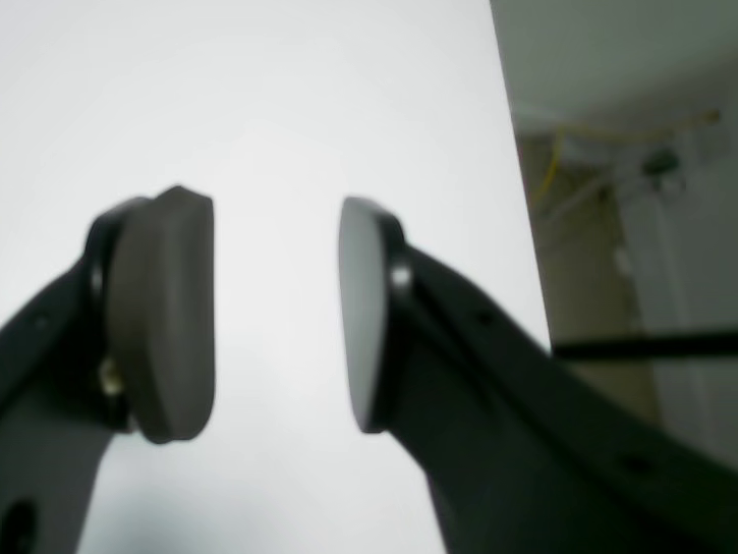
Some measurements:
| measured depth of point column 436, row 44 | 12.1 in. |
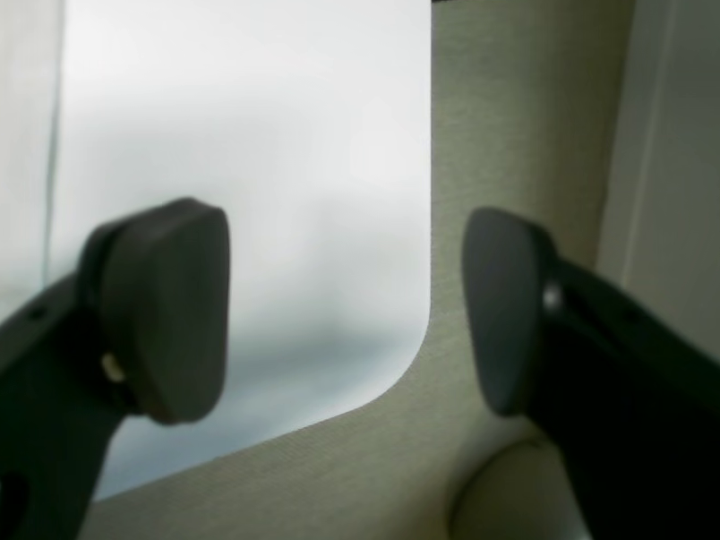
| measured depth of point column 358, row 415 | 47.2 in. |
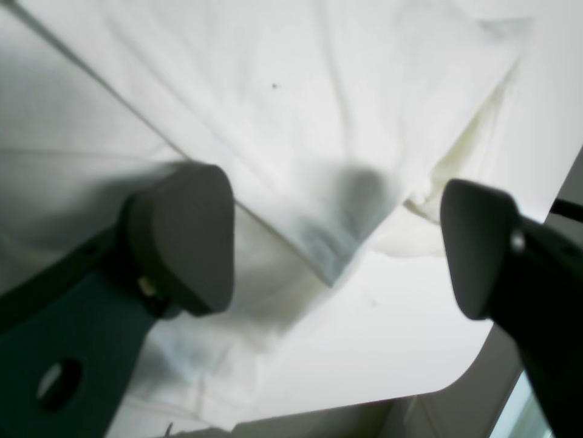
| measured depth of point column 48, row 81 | 3.6 in. |
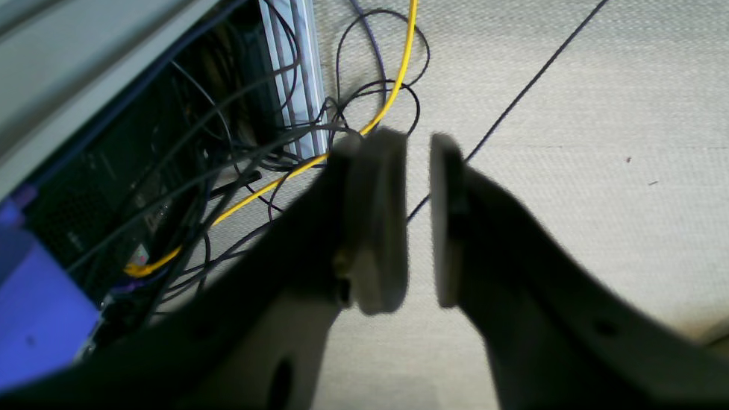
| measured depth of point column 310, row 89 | 23.8 in. |
